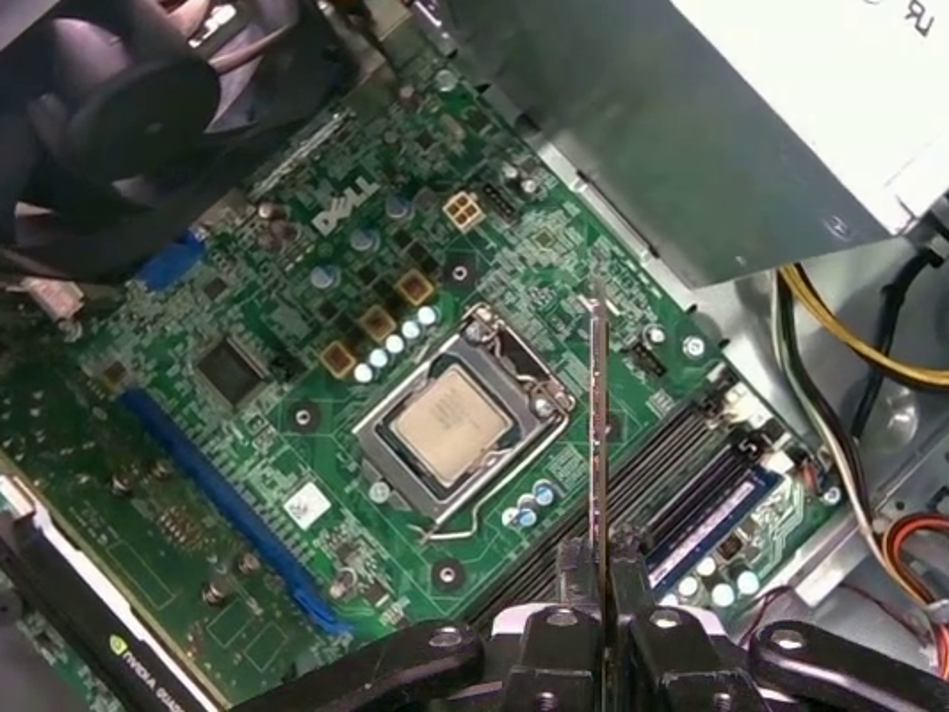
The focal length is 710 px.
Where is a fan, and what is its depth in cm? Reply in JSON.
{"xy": [125, 125], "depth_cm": 14.9}
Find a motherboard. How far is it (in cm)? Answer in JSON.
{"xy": [307, 436], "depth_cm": 24.9}
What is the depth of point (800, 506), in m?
0.254
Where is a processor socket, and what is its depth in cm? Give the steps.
Location: (481, 401)
Opposite edges: (396, 490), (533, 353)
Size in pixels = √((533 − 396)² + (490 − 353)²) = 194 px
Real size ≈ 6.7 cm
Depth = focal length × real size / size in pixels = 710 × 6.7 / 194 = 24.5 cm
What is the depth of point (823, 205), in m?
0.127
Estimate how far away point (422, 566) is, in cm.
24.7
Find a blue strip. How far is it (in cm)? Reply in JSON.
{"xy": [137, 401], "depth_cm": 23.8}
